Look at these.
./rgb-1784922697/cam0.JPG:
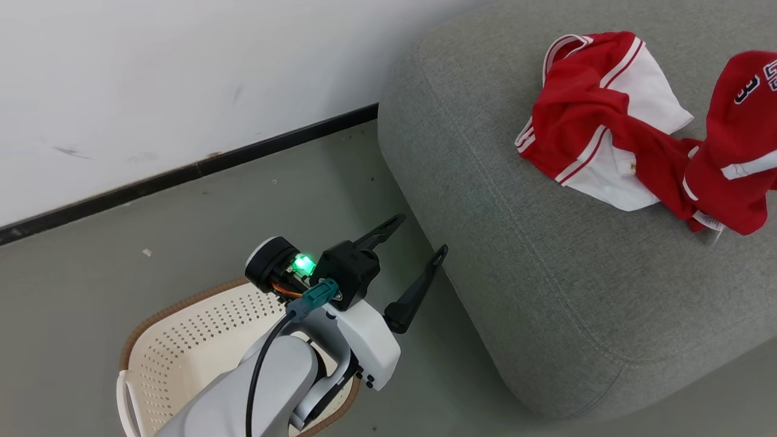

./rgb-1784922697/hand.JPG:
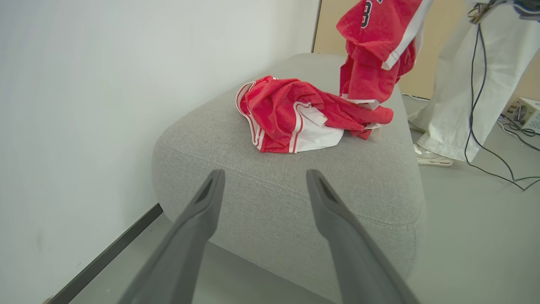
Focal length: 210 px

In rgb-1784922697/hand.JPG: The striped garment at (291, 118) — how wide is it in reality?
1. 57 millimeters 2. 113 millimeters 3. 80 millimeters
2. 113 millimeters
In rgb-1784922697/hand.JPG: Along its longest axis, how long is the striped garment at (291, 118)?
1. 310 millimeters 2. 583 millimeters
1. 310 millimeters
